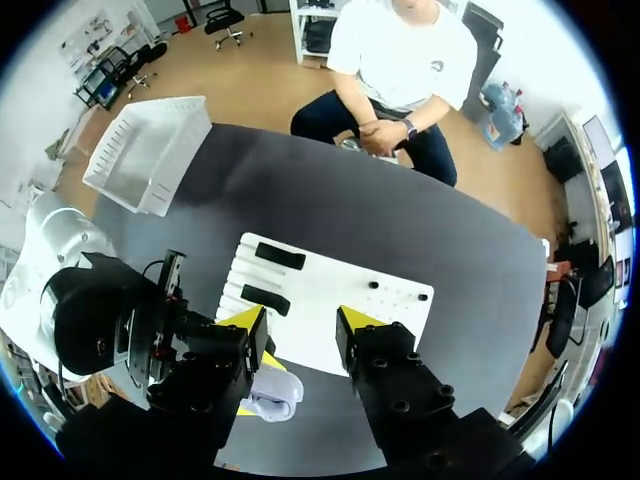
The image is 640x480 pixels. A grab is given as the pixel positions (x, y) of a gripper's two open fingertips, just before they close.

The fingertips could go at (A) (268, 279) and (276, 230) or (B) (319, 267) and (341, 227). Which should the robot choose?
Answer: A

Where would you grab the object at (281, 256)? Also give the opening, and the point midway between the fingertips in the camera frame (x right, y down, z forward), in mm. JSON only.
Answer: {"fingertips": [[277, 272], [286, 243]], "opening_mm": 42, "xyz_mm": [-36, 34, 285]}

